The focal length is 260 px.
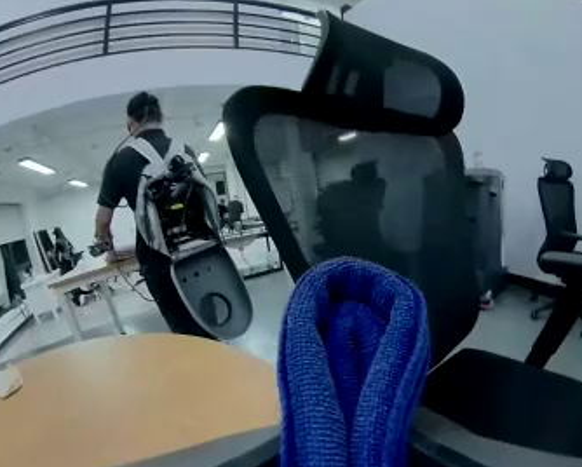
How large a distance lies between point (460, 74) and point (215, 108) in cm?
312.8

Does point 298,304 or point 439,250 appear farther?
point 439,250

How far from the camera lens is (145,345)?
45.3 cm

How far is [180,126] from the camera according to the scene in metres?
4.18

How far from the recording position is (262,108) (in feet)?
1.06

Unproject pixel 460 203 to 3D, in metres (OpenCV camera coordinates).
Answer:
(0.363, -0.082, 0.504)

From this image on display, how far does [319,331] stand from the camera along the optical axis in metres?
0.09

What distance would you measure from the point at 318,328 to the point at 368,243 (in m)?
0.30

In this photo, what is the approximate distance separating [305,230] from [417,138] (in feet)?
1.01

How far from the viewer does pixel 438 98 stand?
17.19 inches

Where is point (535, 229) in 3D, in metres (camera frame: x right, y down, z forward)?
(2.025, -0.148, 1.653)

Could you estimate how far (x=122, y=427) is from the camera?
0.24 m

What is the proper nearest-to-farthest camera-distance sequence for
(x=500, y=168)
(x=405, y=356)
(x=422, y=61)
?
(x=405, y=356)
(x=422, y=61)
(x=500, y=168)

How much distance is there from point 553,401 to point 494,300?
5.809ft

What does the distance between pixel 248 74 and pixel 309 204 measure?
3.50 meters

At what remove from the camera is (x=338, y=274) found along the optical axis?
0.338ft

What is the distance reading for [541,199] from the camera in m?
1.33

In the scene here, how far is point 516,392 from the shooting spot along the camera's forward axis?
1.126ft

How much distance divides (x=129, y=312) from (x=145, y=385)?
350.6 cm

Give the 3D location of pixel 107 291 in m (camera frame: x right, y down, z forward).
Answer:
(-1.700, 0.451, 2.215)

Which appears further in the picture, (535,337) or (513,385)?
(535,337)

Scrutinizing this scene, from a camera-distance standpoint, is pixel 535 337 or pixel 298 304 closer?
pixel 298 304

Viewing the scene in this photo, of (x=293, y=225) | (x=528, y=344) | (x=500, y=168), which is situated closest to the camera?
(x=293, y=225)
